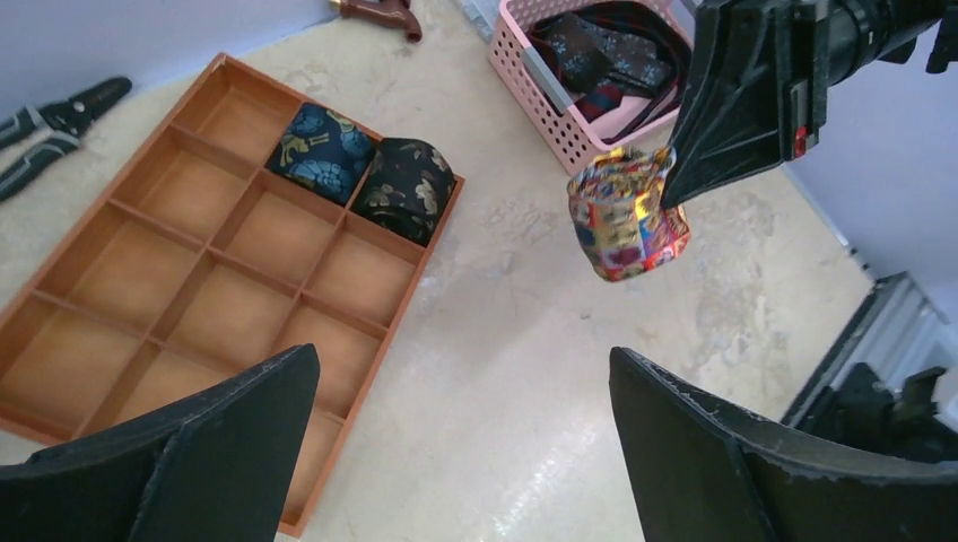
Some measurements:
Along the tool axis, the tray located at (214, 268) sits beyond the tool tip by 0.215 m.
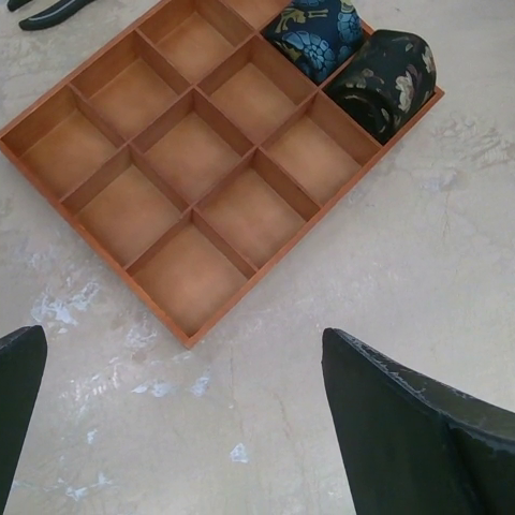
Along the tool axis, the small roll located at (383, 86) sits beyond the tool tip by 0.297 m.
